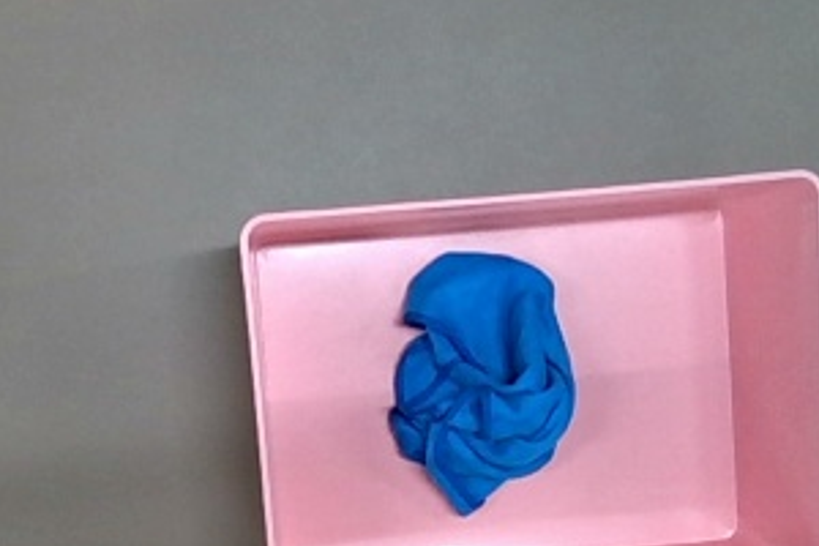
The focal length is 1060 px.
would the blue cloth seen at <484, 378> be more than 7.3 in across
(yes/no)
No.
